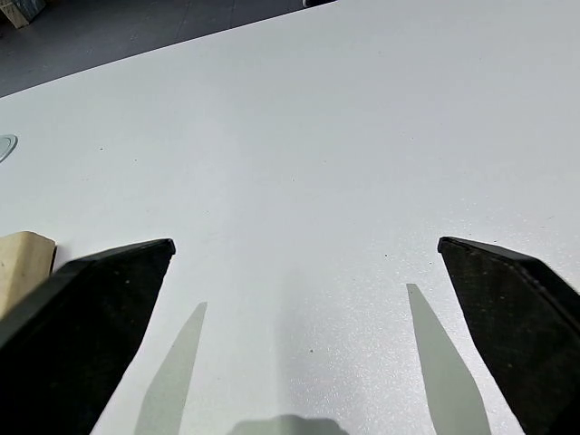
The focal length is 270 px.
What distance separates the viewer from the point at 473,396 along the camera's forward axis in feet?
0.312

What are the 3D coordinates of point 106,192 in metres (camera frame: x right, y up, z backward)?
(-0.140, 0.030, -0.203)

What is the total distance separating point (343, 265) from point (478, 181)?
3.32 inches

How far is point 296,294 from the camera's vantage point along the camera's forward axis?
0.132 m

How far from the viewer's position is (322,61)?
230 millimetres

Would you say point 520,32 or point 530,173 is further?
point 520,32

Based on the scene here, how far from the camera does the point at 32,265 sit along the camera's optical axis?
0.153 metres

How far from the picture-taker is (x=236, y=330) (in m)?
0.128

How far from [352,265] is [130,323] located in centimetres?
9.4

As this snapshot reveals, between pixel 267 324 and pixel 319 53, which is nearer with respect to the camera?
pixel 267 324

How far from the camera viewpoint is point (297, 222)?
0.506ft

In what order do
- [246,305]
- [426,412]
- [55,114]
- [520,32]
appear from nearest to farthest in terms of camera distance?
[426,412] → [246,305] → [520,32] → [55,114]

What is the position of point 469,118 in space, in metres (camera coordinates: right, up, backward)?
(0.104, 0.069, -0.166)

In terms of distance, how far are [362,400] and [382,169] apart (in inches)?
4.65

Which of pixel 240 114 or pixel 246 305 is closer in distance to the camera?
pixel 246 305

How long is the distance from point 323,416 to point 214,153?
0.573ft

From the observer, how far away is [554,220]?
12.6cm

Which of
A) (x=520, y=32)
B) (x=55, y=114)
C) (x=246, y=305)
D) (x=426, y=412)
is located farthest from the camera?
(x=55, y=114)

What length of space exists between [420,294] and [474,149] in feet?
0.304

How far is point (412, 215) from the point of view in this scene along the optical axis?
0.142 metres

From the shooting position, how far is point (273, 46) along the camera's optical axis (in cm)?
26.1

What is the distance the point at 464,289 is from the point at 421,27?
23.8cm

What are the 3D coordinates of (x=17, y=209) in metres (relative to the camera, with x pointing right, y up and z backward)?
(-0.222, 0.018, -0.216)
